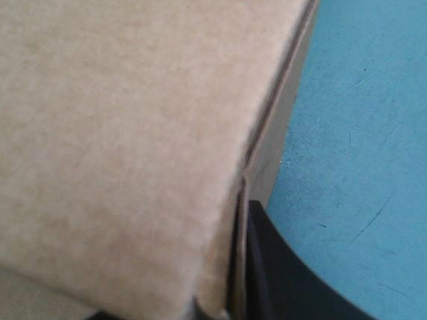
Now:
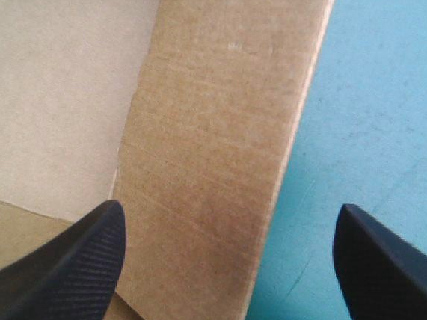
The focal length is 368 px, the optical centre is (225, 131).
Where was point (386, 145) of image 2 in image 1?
out of view
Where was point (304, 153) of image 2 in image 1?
[395, 98]
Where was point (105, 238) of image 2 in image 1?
on the gripper
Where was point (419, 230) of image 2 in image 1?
out of view
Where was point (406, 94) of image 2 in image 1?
out of view
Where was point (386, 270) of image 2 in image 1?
on the gripper
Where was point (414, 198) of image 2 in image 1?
out of view
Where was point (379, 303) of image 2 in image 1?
on the gripper
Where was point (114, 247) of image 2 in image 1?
on the gripper
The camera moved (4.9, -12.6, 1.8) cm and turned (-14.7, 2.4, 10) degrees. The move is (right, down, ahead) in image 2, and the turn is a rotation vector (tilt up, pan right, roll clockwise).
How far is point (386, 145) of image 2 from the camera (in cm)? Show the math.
Same point in image 1: out of view, so can't triangulate
Estimated depth ≈ 23.5 cm
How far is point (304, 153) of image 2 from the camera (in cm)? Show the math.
Same point in image 1: (395, 98)
Lens distortion: small
Without the rotation = (395, 98) rotated by (14.7, -2.4, -10) degrees = (370, -30)
Parallax in y = -30 - 153 = -183 px
Pixels from centre = -30 - 131 = -161 px
Depth = (focal length · move down - pixels from centre · move ahead) / parallax = (368 · (-12.6) - (-161) · 1.8) / (-183) = (-4636.8 - (-289.8)) / (-183) = -4347 / (-183) = 23.8 cm
